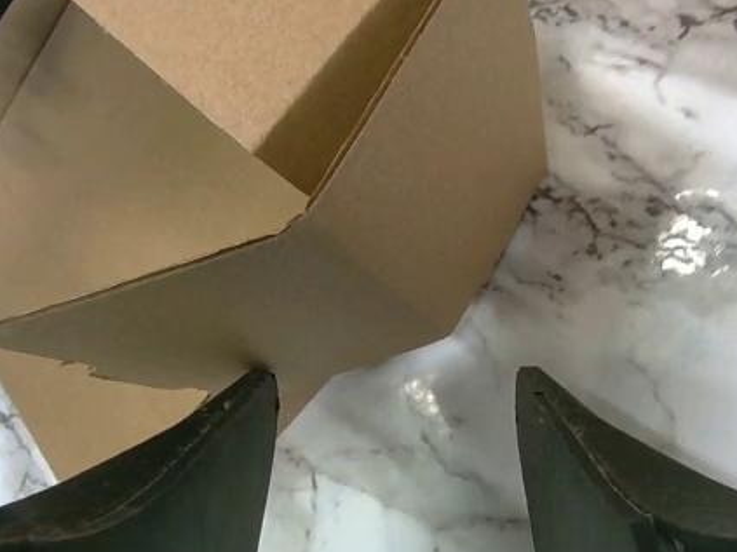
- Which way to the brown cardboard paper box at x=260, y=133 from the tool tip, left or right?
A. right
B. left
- B
